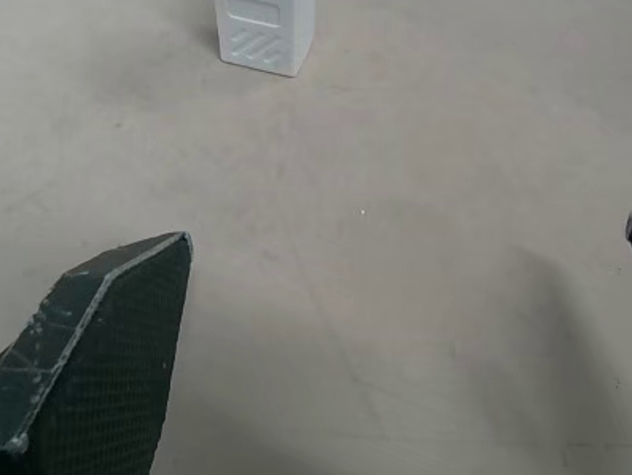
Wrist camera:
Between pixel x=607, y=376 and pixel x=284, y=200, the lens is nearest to pixel x=607, y=376.
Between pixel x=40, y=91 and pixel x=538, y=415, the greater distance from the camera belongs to pixel x=40, y=91.
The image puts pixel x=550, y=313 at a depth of 0.11 m.
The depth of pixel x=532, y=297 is 0.11 m.
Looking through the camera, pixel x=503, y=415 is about 0.10 m away.
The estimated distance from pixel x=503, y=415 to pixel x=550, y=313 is 0.02 m.
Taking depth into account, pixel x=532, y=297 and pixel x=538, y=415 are 0.02 m apart.
